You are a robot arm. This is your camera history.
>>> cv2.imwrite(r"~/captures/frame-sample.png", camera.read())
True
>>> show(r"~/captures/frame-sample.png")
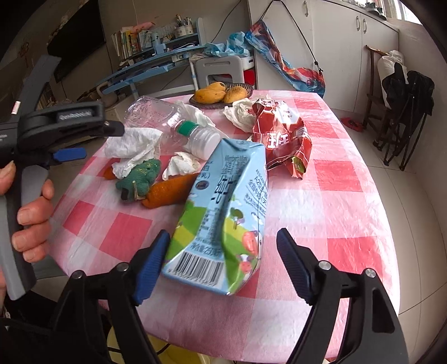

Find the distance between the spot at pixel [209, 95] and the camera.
Roughly 33.2 centimetres.
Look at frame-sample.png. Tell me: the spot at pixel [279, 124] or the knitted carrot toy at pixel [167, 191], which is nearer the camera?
The knitted carrot toy at pixel [167, 191].
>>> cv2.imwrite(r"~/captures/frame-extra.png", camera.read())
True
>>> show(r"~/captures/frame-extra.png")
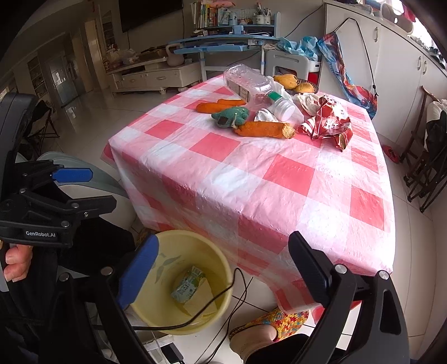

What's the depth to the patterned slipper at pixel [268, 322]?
Roughly 33.0 centimetres.
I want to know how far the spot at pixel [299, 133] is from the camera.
Roughly 26.1 centimetres.
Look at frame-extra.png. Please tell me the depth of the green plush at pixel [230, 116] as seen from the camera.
Roughly 25.1 centimetres.
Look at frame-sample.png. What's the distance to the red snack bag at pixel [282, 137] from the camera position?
Roughly 20.6 centimetres.
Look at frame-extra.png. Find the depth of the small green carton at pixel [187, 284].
Roughly 44.6 centimetres.
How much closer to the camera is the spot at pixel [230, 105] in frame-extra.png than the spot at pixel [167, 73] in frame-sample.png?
89.0 centimetres.
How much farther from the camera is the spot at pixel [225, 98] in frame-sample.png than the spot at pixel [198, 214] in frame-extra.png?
9.3 centimetres.
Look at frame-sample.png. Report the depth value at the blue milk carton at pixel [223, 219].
Roughly 9.9 centimetres.
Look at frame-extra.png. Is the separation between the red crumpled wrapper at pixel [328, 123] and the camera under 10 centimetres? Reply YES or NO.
NO.
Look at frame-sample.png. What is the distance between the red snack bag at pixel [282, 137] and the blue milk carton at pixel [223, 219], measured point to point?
Roughly 15.4 centimetres.
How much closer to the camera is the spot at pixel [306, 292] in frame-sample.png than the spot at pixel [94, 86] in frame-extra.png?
257.0 centimetres.
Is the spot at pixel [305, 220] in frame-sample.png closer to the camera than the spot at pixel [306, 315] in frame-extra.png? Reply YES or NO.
YES.
